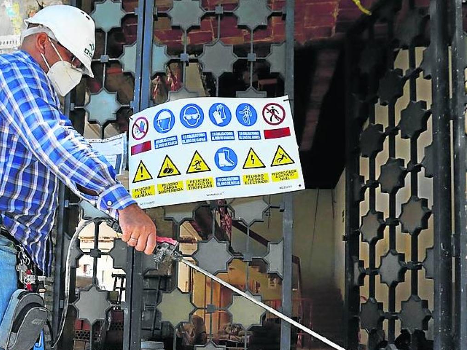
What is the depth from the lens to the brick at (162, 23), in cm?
441.0
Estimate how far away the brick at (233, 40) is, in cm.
472.3
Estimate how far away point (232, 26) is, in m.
4.55
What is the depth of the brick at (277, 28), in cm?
453.9
